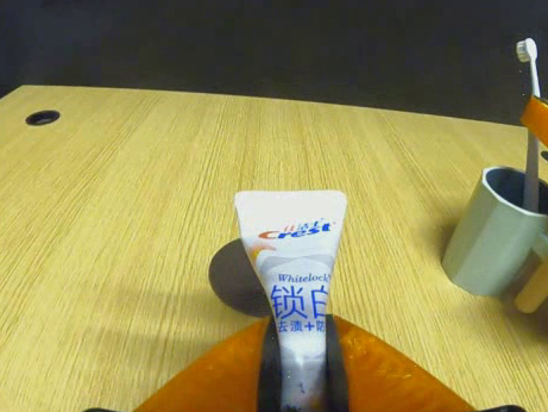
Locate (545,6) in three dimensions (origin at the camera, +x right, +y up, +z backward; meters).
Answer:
(0.494, 0.394, -0.468)

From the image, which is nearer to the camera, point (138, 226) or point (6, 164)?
point (138, 226)

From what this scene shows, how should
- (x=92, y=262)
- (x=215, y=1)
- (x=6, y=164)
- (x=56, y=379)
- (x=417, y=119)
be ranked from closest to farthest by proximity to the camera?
(x=56, y=379) → (x=92, y=262) → (x=6, y=164) → (x=215, y=1) → (x=417, y=119)

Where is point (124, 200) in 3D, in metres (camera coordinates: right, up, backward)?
(-0.156, 0.003, -0.374)

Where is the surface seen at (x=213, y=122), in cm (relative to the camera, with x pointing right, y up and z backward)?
(-9.2, 14.0, -54.8)

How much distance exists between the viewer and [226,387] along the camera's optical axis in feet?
0.32

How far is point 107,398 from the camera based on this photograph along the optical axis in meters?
0.20

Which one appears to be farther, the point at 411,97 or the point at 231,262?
the point at 411,97

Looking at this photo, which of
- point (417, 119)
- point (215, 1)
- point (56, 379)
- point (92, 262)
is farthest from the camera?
point (417, 119)

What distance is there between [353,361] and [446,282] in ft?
0.80

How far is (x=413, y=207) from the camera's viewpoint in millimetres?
410

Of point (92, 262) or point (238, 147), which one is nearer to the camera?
point (92, 262)

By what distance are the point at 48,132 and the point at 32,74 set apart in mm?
237

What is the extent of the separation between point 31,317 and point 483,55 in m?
0.78

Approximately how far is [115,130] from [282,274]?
1.490ft

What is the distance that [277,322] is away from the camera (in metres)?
0.13

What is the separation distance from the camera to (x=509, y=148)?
57.6 cm

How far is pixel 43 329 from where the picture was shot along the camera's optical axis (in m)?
0.23

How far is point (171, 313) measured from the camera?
0.884 ft

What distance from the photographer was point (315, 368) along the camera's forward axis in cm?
11.3

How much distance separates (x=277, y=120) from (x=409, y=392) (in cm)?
53.1

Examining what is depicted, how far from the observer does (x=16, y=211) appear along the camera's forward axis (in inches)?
13.21

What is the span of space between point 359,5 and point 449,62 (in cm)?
21.3
